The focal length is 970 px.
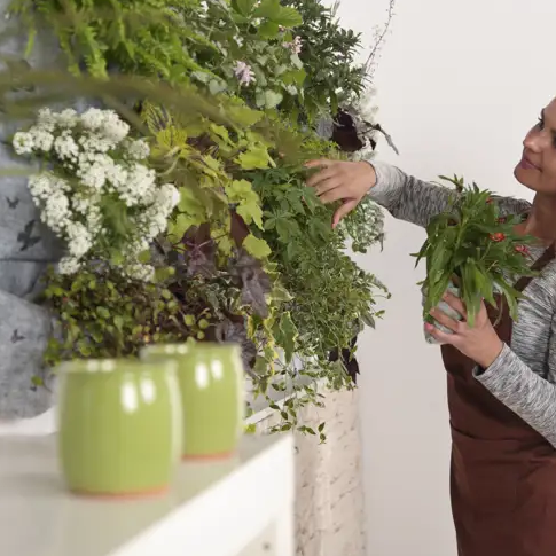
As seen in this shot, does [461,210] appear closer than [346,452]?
Yes

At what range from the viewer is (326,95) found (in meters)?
2.07

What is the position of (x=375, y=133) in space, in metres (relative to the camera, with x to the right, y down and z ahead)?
(0.24, -0.35, 2.40)

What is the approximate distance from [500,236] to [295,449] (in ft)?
2.62

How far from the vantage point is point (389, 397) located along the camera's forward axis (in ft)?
11.5

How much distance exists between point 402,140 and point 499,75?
1.27 ft

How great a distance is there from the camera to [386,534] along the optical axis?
353 cm

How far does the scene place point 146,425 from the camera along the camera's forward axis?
85 cm

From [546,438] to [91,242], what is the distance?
1.48m

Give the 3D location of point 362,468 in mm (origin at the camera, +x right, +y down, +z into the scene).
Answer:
(307, 690, 3518)

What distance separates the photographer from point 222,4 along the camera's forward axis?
1717mm

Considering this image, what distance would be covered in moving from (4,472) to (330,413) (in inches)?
83.3

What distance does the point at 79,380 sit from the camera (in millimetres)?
860

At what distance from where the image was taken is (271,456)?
101cm

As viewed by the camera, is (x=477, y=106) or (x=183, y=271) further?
(x=477, y=106)

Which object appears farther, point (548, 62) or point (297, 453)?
point (548, 62)

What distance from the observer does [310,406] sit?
9.31 feet

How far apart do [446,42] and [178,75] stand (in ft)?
7.22

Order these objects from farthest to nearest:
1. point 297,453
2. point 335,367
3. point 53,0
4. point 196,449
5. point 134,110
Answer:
point 297,453 > point 335,367 > point 134,110 > point 53,0 > point 196,449

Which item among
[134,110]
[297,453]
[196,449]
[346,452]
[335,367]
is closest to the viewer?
[196,449]

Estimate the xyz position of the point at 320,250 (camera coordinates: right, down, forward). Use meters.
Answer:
(0.09, -0.06, 1.96)

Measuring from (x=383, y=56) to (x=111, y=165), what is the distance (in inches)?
91.0

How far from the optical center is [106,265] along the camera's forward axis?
1.34m
